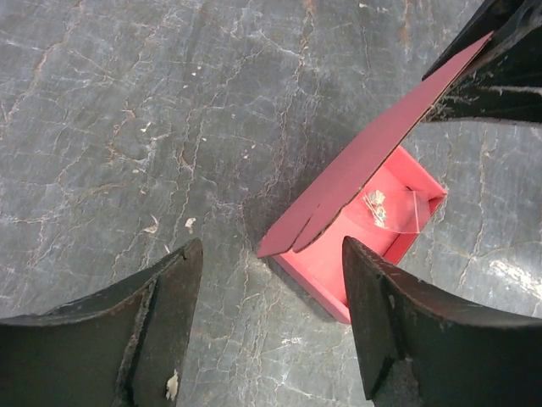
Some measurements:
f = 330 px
> how far away is the point at [373, 113] from the camera in this shot
Roughly 28.9 cm from the viewpoint.
> Quick one: depth of the point at [150, 14]?
Approximately 26.0 cm.
> Compute the depth of the point at [41, 97] in camera coordinates.
22.4 cm.
> Which of the point at [207, 269] and the point at [274, 157] is at the front, depth-wise?
The point at [207, 269], I think.
> Depth reading at the point at [356, 295]?
The depth is 12.3 cm.
> Depth reading at the point at [161, 52]?
That's 25.4 cm.
> How far is the point at [150, 14] away from the point at [356, 295]?
Somewhere around 26.4 cm.
> The point at [41, 97] to the point at [274, 157], how far?
My estimate is 16.6 cm.
